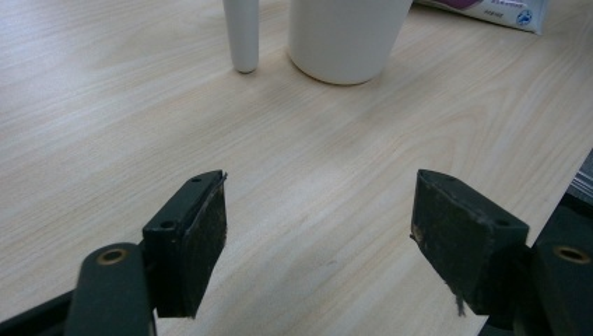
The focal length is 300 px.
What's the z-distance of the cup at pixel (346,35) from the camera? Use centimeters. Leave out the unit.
17.1
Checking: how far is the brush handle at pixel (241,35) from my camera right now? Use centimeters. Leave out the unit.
17.4
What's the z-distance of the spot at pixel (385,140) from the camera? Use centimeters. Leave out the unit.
17.6
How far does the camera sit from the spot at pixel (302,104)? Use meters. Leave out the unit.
0.187
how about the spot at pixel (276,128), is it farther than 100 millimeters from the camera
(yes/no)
yes
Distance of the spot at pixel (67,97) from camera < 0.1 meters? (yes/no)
no
